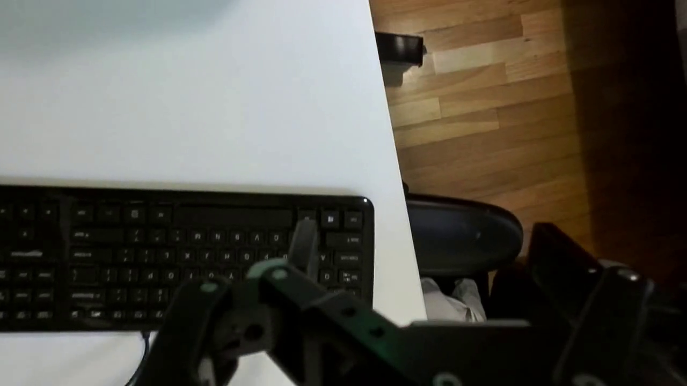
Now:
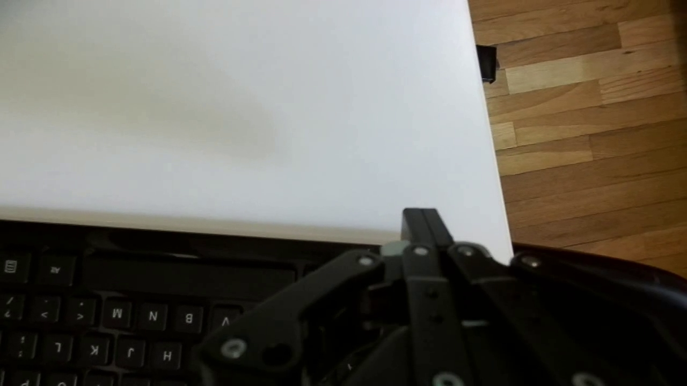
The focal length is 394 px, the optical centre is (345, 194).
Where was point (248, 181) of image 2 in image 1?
[262, 163]
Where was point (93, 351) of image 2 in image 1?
[186, 256]
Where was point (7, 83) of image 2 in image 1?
[115, 108]
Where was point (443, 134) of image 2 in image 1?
[367, 134]
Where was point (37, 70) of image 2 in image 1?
[133, 101]
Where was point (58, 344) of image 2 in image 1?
[166, 253]
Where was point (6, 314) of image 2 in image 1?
[135, 239]
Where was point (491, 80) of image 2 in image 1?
[420, 64]
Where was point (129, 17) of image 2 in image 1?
[187, 69]
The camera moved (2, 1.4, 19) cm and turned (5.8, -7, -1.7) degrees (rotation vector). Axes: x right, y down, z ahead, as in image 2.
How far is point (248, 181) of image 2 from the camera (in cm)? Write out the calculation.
In image 1: (262, 163)
Lens distortion: small
With the camera's turn undone = (262, 163) rotated by (-5.8, 7, 1.7) degrees = (312, 201)
Disparity in x = 312 − 248 = 64 px
Pixels from centre = 312 − 345 = -33 px
Depth = (focal length × move right − pixels from centre × move ahead) / disparity = (394 × 2 − (-33) × 19) / 64 = (788 − (-627)) / 64 = 1415 / 64 = 22.1 cm
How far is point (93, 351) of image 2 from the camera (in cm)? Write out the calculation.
In image 1: (186, 256)
Lens distortion: small
With the camera's turn undone = (186, 256) rotated by (-5.8, 7, 1.7) degrees = (235, 290)
Disparity in x = 235 − 93 = 142 px
Pixels from centre = 235 − 345 = -110 px
Depth = (focal length × move right − pixels from centre × move ahead) / disparity = (394 × 2 − (-110) × 19) / 142 = (788 − (-2090)) / 142 = 2878 / 142 = 20.3 cm
